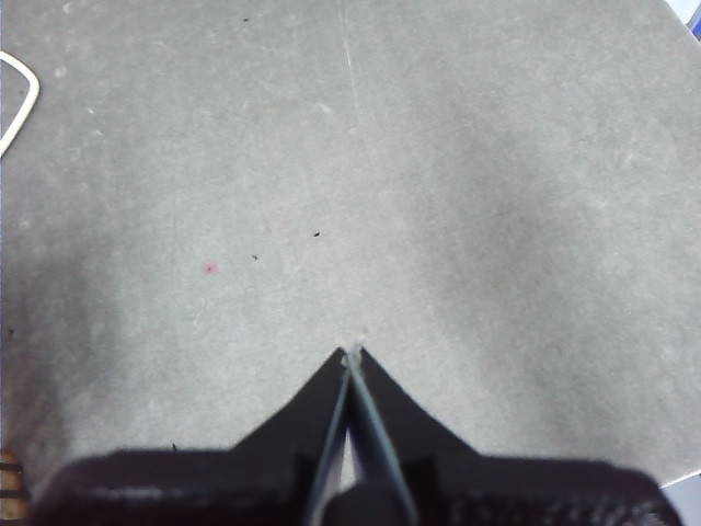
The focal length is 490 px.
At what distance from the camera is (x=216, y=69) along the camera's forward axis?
465 millimetres

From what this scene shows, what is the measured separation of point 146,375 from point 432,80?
1.121 feet

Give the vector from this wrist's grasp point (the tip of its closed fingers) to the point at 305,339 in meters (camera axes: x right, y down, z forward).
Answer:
(-0.040, 0.032, 0.234)

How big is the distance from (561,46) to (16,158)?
1.638ft

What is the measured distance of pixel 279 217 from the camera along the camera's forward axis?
0.406 m

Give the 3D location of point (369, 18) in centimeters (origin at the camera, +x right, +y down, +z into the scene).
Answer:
(1.0, -23.4, 47.7)

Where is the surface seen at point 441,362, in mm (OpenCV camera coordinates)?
(60, 73, 355)

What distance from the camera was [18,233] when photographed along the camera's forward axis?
1.358 feet

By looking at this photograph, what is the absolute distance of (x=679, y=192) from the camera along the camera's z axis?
391 millimetres

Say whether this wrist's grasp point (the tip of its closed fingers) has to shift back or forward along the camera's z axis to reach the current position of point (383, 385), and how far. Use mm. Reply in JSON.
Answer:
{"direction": "back", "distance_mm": 29}

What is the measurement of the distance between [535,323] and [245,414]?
21.8 cm

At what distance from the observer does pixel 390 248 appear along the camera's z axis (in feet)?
1.279

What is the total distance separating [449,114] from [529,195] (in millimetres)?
100

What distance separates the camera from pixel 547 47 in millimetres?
450

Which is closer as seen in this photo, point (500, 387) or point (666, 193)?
point (500, 387)

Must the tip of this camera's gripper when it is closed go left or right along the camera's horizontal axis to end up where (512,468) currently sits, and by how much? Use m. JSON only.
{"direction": "right", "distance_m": 0.018}

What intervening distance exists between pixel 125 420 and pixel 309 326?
0.145m

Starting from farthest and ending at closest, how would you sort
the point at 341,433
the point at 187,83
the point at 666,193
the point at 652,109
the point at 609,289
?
the point at 187,83 > the point at 652,109 > the point at 666,193 > the point at 609,289 > the point at 341,433

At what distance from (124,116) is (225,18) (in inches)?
5.52

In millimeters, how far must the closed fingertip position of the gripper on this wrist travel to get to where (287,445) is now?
55

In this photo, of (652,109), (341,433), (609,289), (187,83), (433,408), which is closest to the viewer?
(341,433)

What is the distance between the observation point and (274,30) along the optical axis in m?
0.479

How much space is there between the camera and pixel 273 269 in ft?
1.279

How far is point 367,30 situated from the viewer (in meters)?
0.472

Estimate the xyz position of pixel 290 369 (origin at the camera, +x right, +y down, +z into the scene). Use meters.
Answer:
(-0.050, 0.079, 0.361)

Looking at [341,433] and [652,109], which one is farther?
[652,109]

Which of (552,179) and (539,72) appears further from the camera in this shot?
(539,72)
